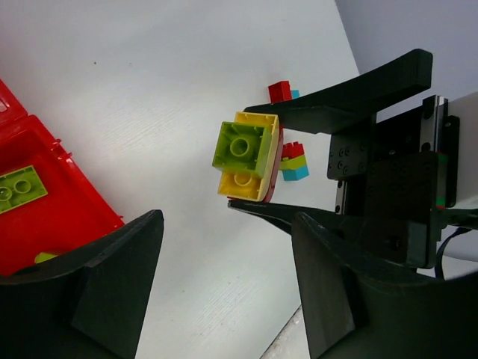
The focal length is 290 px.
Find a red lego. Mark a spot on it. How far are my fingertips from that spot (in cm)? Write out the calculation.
Where the fingertips would meet: at (225, 217), depth ≈ 14.9 cm
Red lego: at (279, 91), depth ≈ 47.5 cm
Forward = object depth − fingertip depth = 47.5 − 14.9 = 32.6 cm
Right of the fingertips ≈ 7.7 cm
Down from the fingertips ≈ -16.7 cm
Straight-line distance = √(forward² + right² + down²) = √(32.6² + 7.7² + (-16.7)²) = 37.4 cm
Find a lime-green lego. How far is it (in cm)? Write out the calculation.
Pixel: (22, 186)
Opposite edges: (11, 172), (24, 203)
Span in pixels = √((24 − 11)² + (203 − 172)²) = 34 px
Real span ≈ 3.1 cm
Depth = focal length × real span ÷ span in pixels = 290 × 3.1 ÷ 34 = 26.4 cm
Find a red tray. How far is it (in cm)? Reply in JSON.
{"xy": [65, 220], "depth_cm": 31.3}
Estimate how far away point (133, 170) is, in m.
0.360
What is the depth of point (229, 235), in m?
0.443
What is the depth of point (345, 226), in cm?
16.8
